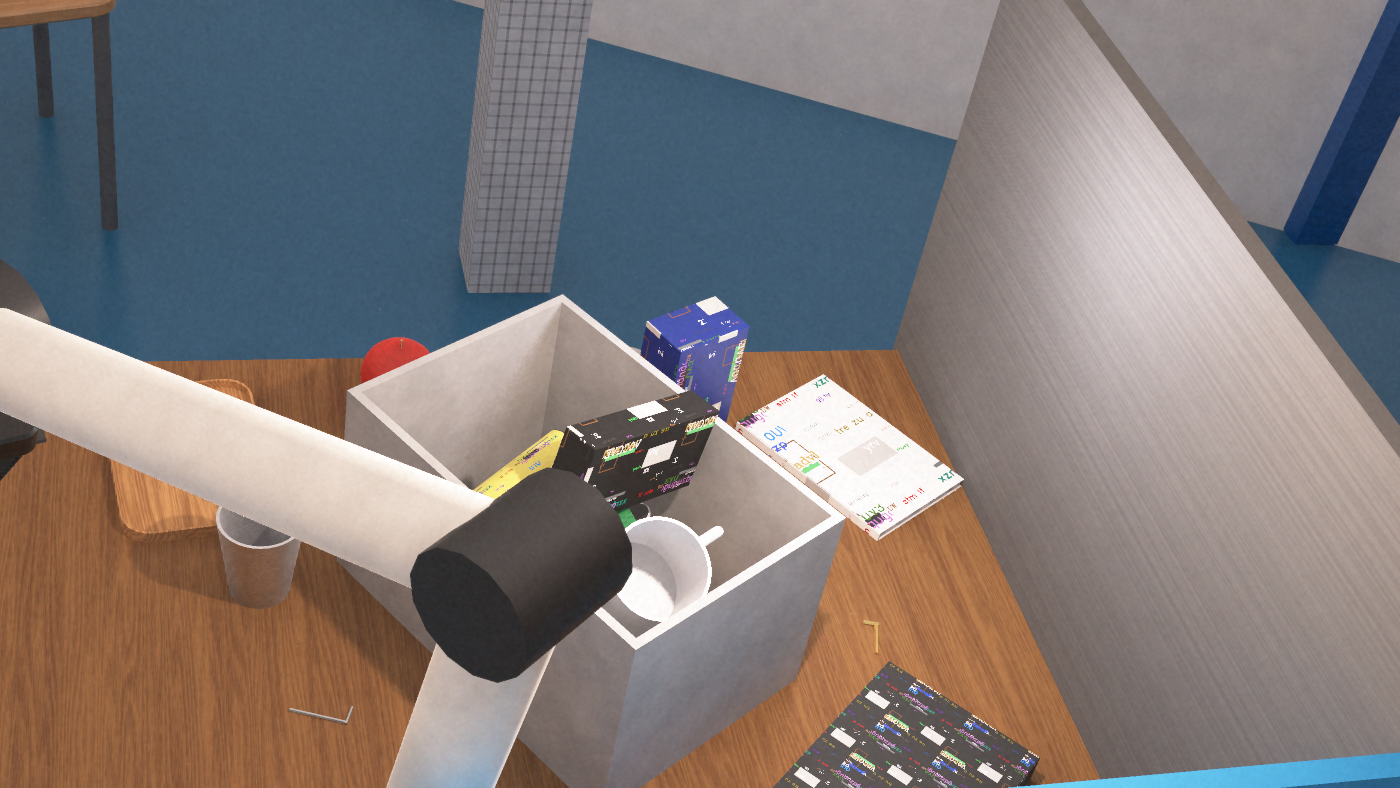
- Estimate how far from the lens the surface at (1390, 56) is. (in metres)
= 3.59
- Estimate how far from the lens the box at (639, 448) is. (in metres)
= 1.60
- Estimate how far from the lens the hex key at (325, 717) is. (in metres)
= 1.62
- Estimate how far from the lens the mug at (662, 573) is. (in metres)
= 1.61
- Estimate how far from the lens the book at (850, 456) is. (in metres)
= 2.00
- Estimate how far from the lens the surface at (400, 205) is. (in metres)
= 3.44
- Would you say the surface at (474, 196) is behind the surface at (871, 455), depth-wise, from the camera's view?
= Yes
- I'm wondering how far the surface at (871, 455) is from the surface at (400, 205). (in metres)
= 1.67
